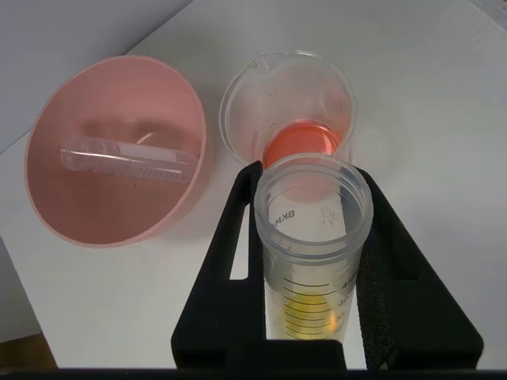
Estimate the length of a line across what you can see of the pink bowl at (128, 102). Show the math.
Real size: about 14.4 cm
Edge pixels: (25, 176), (205, 127)
Size in pixels = sqrt((205 - 25)^2 + (176 - 127)^2) = 187 px
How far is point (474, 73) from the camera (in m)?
0.29
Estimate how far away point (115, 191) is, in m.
0.31
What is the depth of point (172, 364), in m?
0.29
